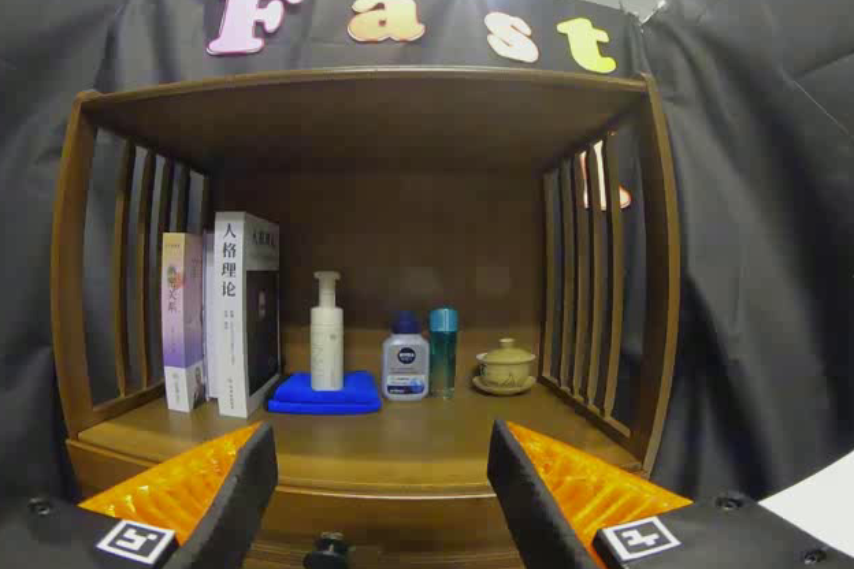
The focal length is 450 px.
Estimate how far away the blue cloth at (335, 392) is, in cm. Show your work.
Physical size ~ 12.3 cm
Edges: (274, 392), (377, 392)
Apparent size = 377 - 274 = 103 px
Distance from the camera = focal length * physical size / apparent size = 450 * 12.3 / 103 = 53.7 cm
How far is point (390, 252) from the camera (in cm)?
66.7
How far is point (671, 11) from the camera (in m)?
1.185
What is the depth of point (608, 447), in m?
0.353
